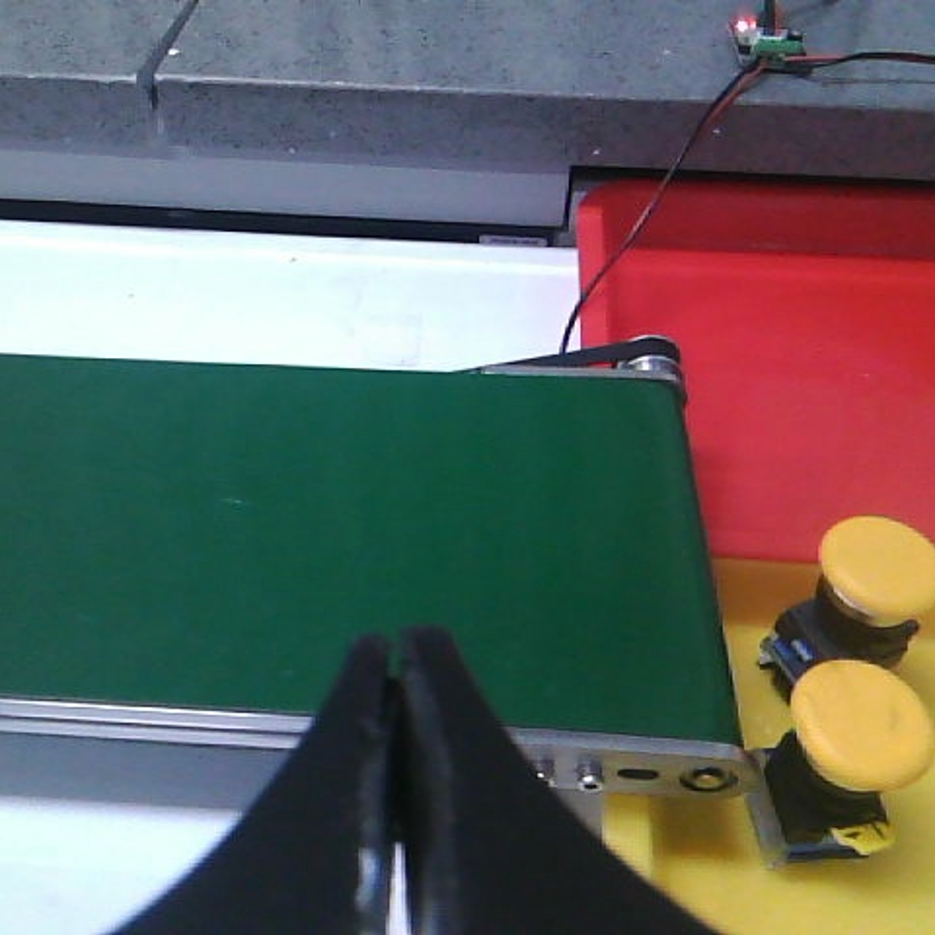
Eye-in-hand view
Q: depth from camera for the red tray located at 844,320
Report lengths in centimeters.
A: I'd estimate 49.5 centimeters.
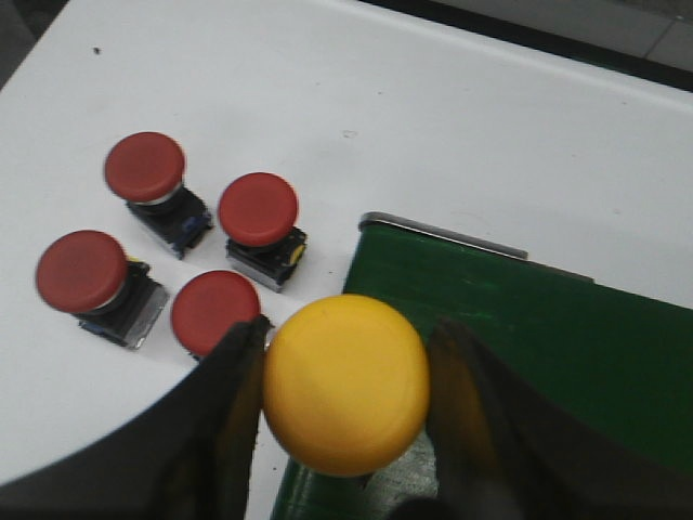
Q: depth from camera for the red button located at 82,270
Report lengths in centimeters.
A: I'd estimate 23.5 centimeters.
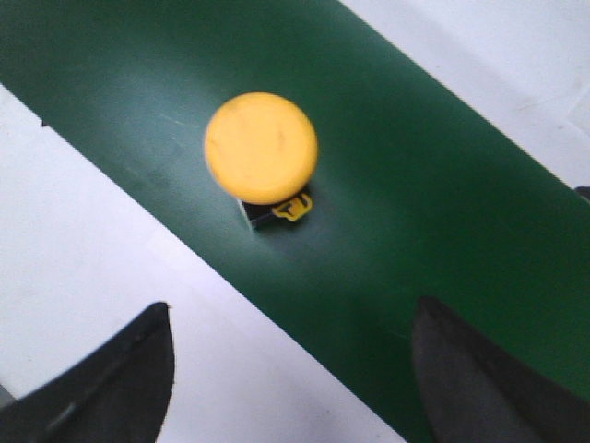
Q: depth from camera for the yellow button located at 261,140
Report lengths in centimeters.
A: I'd estimate 12.3 centimeters.
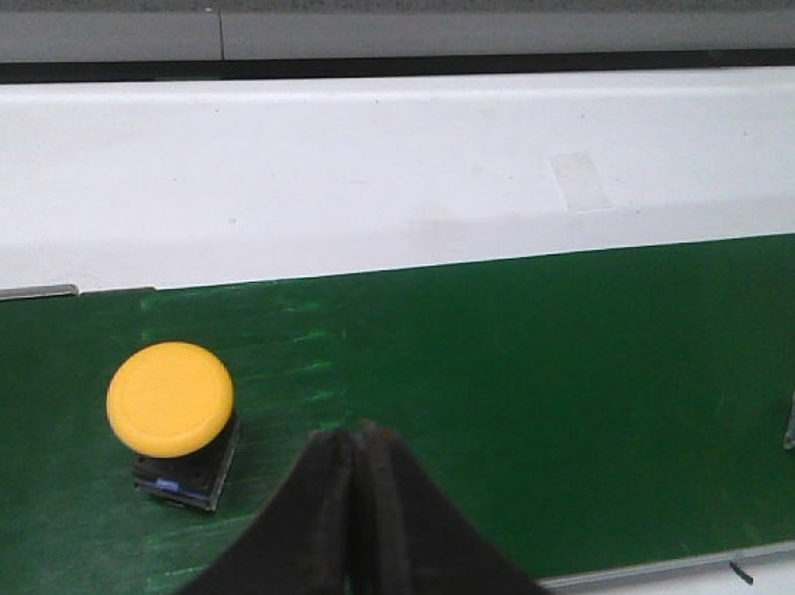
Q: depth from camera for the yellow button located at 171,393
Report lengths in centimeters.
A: I'd estimate 22.4 centimeters.
